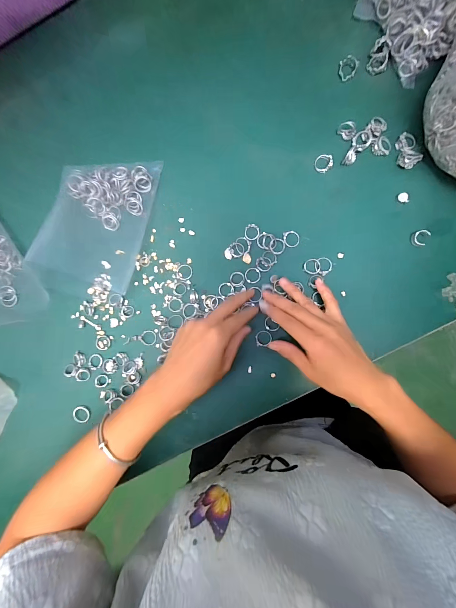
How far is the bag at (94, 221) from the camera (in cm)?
36.6
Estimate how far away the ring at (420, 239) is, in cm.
32.4
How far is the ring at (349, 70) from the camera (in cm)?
34.0
